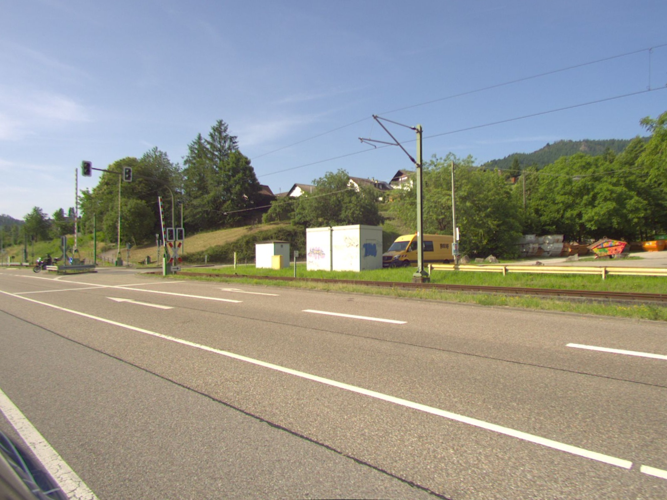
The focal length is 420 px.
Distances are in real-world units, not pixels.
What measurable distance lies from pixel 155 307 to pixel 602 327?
11.4 m

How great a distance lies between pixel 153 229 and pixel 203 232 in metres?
9.12

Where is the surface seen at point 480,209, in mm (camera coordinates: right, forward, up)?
(18646, 52185, 5016)

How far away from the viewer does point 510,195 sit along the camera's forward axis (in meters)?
49.8

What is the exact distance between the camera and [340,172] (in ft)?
253

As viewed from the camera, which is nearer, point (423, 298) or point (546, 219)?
point (423, 298)

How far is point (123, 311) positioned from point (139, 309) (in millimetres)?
457

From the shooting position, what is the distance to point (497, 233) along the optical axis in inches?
2038

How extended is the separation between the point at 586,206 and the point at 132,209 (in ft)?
234

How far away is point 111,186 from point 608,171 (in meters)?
83.9

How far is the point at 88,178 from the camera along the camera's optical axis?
2253 centimetres

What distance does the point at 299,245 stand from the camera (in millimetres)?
68644

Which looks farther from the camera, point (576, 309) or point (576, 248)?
point (576, 248)

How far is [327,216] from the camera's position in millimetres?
71102

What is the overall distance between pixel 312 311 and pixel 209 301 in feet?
14.7

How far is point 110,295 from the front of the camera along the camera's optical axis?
55.6 feet

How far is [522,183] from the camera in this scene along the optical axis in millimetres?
57980

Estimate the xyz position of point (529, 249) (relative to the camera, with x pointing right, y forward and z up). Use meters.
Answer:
(23.73, 49.53, 0.05)

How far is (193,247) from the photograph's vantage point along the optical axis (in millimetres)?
68220

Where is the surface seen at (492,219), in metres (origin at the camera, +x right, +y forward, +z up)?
(18.28, 47.10, 3.39)

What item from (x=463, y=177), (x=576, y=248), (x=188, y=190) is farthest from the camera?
(x=188, y=190)

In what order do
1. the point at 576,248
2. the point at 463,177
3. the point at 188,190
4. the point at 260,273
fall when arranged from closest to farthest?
the point at 260,273, the point at 463,177, the point at 576,248, the point at 188,190

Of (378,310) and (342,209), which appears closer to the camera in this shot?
(378,310)
